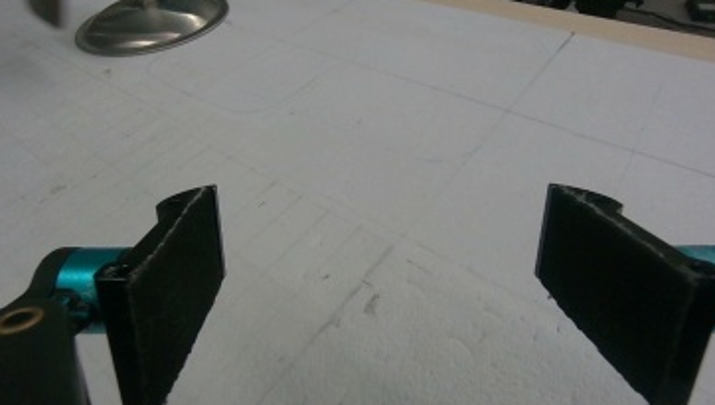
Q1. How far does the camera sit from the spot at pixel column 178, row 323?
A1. It's about 7.8cm away.

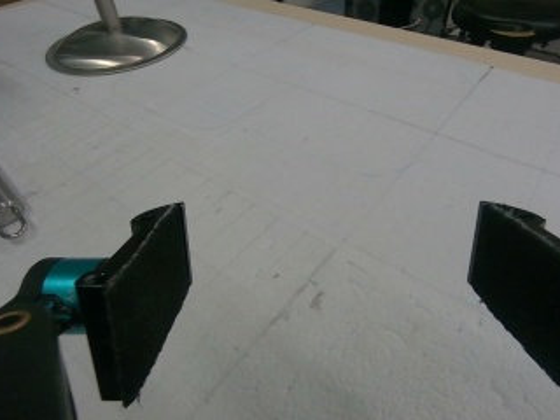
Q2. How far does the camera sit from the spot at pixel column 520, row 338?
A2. It's about 8.3cm away.

